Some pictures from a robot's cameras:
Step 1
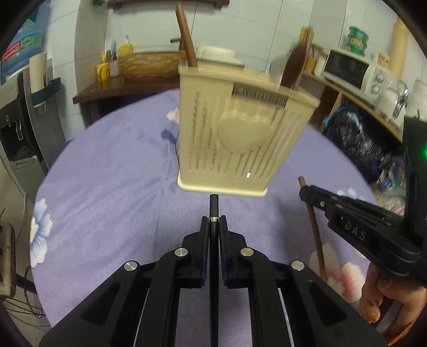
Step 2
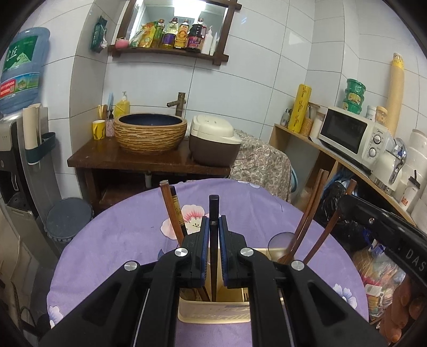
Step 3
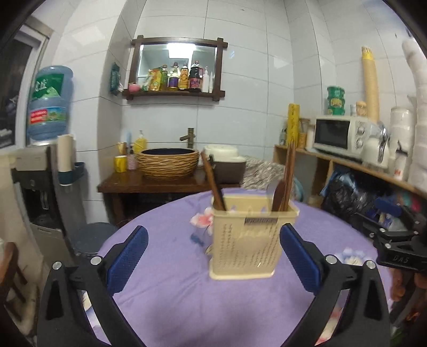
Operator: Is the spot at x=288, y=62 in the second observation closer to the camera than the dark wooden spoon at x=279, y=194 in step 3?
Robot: no
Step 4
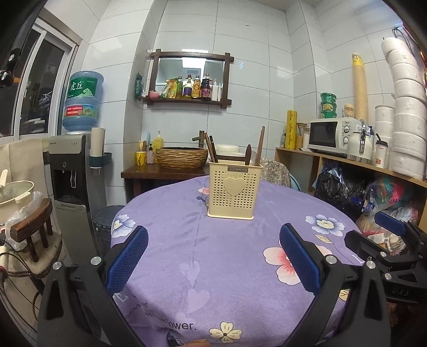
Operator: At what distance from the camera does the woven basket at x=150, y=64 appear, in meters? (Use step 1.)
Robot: 0.535
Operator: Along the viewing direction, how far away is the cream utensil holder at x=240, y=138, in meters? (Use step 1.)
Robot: 0.163
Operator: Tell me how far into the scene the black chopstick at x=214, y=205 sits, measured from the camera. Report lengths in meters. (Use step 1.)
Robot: 0.129
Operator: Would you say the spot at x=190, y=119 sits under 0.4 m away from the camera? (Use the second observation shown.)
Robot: no
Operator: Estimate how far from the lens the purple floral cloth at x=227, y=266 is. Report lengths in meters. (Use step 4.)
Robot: 0.264
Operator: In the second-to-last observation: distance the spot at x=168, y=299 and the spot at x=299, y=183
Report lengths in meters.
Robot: 1.187
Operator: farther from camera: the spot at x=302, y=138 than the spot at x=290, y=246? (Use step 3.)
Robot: yes
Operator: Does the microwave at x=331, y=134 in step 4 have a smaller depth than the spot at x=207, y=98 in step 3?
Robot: yes
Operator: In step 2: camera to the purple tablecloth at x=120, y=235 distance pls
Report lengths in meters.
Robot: 0.310
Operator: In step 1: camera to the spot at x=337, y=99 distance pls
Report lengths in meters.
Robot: 0.594
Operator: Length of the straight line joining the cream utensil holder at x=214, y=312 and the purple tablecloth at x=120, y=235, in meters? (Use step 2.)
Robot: 0.272
